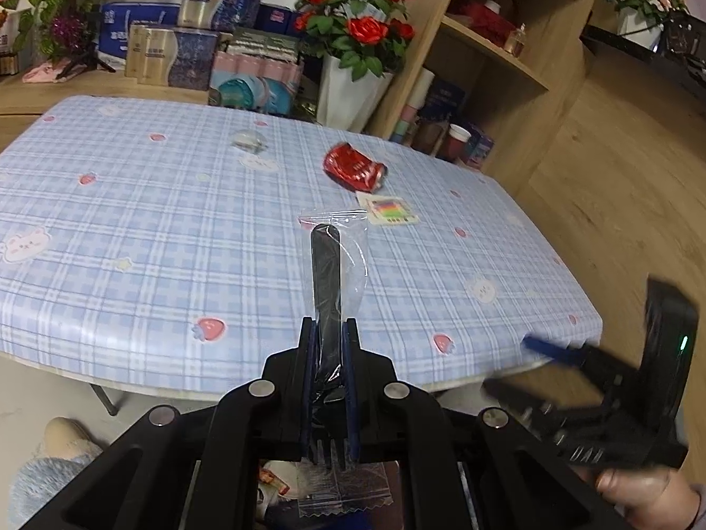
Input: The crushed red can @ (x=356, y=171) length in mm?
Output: 102 mm
